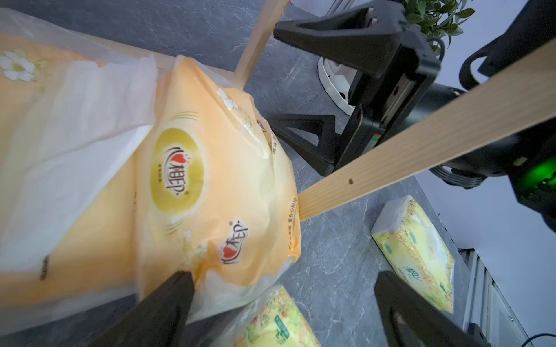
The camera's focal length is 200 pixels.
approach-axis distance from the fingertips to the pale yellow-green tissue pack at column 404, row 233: 0.13 metres
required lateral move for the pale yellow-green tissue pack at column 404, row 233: right
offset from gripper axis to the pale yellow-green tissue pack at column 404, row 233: right 0.16 metres / down 0.10 metres
